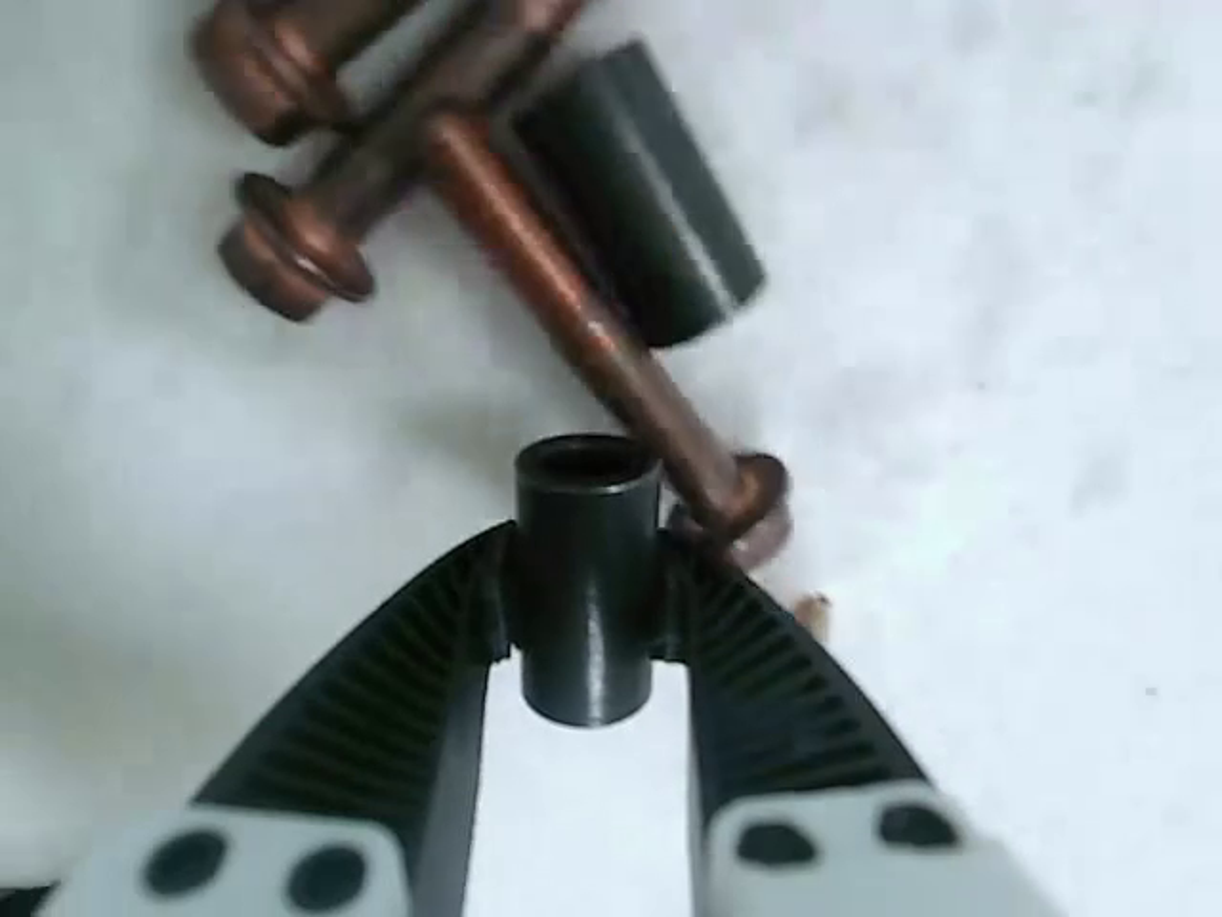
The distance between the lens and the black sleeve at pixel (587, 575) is 0.115 meters.
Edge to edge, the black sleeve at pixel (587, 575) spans 0.022 meters.
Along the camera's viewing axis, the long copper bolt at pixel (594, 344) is 0.113 meters out.
